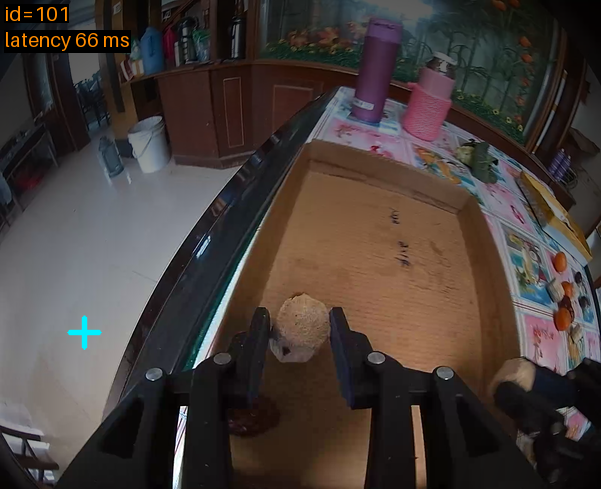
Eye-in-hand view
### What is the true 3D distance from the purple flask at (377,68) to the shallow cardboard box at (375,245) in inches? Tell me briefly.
Roughly 13.3in.

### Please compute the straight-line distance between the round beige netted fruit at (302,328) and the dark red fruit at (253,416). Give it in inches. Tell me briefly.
About 2.3in apart.

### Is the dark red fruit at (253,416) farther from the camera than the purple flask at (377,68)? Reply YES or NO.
NO

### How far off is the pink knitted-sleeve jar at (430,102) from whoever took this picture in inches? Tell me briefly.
11.8in from the camera.

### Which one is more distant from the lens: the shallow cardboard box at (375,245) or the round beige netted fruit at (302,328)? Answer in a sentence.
I think the shallow cardboard box.

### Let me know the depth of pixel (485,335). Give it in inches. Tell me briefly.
Close to 5.7in.

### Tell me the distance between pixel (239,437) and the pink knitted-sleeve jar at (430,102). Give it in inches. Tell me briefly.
20.0in or so.

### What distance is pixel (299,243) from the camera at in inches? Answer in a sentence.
It's roughly 7.3in from the lens.

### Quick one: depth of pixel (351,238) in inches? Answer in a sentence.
Its depth is about 7.7in.

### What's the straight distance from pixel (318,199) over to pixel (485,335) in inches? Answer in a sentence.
That's roughly 8.1in.

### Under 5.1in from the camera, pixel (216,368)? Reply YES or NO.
YES

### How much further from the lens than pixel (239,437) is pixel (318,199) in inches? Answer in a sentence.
That's about 4.8in.

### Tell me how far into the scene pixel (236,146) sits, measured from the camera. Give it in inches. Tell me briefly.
Maybe 54.5in.

